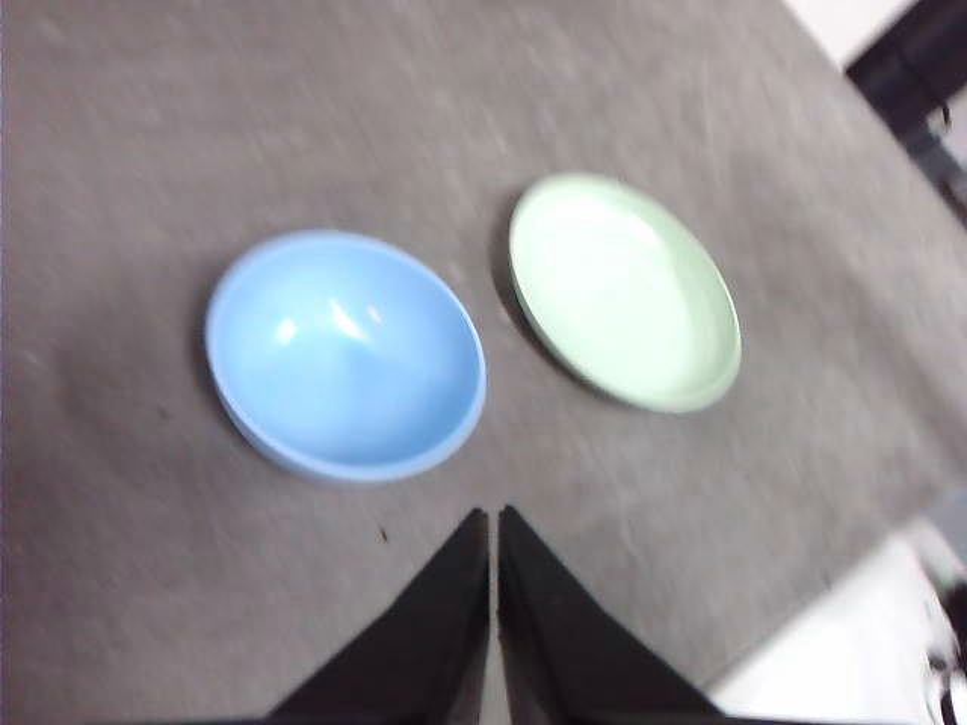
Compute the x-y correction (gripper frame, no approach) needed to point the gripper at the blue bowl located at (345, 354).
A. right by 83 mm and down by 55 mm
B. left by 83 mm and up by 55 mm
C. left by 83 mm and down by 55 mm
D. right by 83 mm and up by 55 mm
C
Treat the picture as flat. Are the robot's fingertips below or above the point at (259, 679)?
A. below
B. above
B
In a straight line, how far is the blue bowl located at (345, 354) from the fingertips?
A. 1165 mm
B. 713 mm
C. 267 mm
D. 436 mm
C
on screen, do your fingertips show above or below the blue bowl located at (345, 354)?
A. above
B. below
B
